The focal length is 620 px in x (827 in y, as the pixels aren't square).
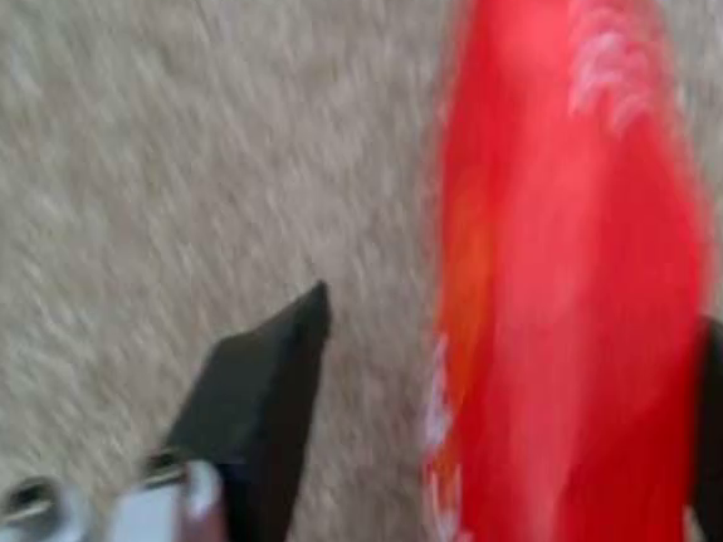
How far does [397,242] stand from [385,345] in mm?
18

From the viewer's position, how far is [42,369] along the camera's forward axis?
143 millimetres

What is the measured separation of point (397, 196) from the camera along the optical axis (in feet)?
0.474

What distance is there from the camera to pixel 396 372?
136mm

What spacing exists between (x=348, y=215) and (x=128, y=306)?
5.2 centimetres

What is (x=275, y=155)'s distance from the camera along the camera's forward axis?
149 mm

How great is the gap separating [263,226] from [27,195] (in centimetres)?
5.5

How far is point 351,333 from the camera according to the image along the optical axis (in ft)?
0.455

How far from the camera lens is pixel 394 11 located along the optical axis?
0.154 meters

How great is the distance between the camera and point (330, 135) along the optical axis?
14.9 centimetres

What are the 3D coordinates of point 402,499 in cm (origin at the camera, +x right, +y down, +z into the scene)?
(0.9, 3.8, 13.1)

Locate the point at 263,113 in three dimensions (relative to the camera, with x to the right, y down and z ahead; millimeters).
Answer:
(-23, -28, 151)

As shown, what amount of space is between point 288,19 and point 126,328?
0.067m

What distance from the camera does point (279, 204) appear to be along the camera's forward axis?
14.6 centimetres
